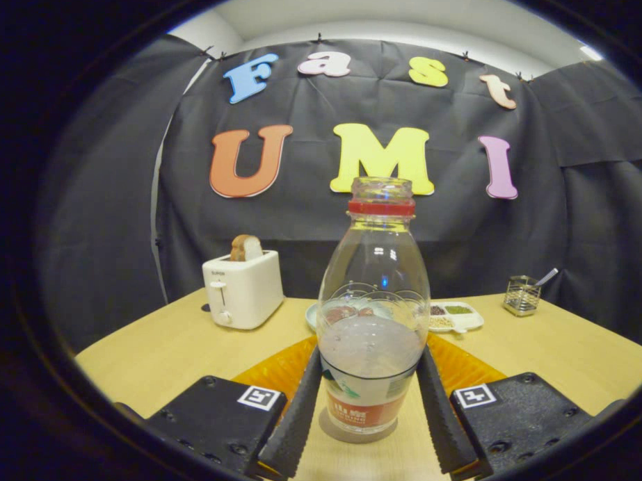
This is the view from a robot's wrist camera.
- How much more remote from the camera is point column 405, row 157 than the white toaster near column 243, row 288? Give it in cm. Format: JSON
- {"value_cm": 22.4}
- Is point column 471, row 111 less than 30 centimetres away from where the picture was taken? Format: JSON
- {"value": false}
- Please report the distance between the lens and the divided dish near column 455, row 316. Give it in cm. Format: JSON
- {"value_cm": 42.7}
